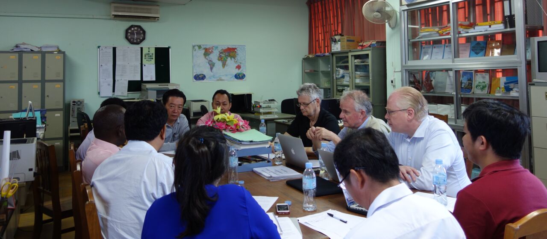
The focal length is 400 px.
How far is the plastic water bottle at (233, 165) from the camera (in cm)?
263.7
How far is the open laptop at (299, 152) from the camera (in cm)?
289.5
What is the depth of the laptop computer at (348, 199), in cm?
240.2
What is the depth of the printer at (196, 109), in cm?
664.8
